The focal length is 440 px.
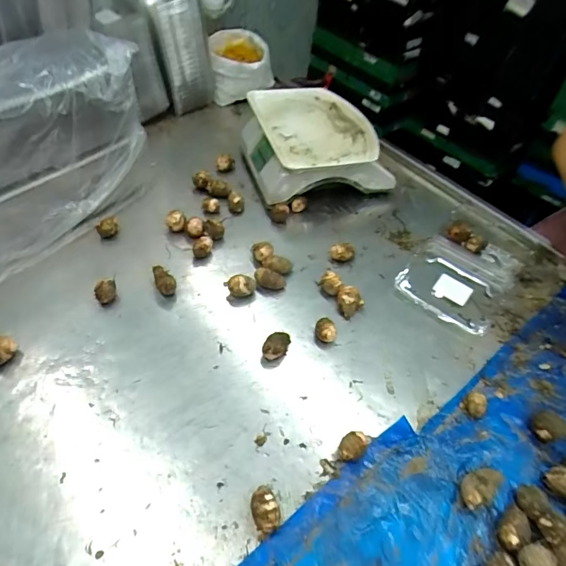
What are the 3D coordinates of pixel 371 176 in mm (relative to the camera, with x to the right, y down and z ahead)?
(178, -214, 884)

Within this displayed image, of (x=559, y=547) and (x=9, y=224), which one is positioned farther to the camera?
(x=9, y=224)

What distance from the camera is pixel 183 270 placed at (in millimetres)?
780

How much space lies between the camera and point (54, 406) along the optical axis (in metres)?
0.61

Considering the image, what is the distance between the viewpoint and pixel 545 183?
131.7 cm

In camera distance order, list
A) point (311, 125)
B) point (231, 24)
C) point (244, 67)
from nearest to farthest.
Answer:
1. point (311, 125)
2. point (244, 67)
3. point (231, 24)

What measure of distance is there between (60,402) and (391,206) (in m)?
0.71

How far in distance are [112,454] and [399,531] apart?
1.231 feet

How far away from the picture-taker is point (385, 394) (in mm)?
667

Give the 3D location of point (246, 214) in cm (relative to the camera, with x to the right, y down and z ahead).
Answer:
(-7.2, -13.6, 87.8)

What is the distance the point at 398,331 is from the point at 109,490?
485mm

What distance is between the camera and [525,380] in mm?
693

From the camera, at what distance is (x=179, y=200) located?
3.210 ft

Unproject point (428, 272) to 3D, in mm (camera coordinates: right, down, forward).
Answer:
(267, -20, 810)

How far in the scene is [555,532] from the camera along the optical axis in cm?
51.0

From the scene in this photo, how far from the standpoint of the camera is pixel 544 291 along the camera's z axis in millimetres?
817

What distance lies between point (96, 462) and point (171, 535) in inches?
5.28

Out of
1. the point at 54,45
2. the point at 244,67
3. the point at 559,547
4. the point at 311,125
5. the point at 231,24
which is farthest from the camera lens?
the point at 231,24

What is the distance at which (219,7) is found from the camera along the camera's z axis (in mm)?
1138

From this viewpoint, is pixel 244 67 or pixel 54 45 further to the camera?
pixel 244 67

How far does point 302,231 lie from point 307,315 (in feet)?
0.71

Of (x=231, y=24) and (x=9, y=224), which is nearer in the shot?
(x=9, y=224)

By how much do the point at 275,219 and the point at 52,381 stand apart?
1.579ft
